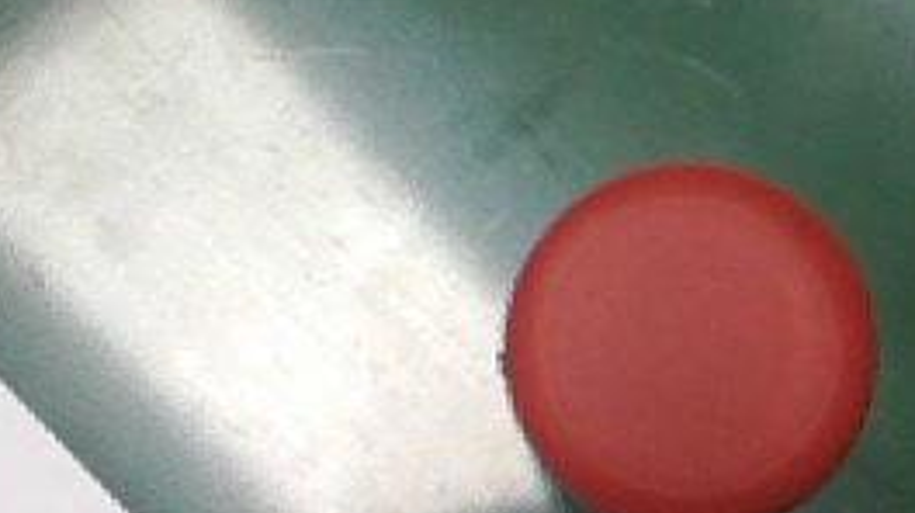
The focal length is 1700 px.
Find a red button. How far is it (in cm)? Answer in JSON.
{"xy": [691, 317], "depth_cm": 14.7}
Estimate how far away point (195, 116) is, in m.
0.247
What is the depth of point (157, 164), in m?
0.247
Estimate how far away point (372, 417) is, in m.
0.244
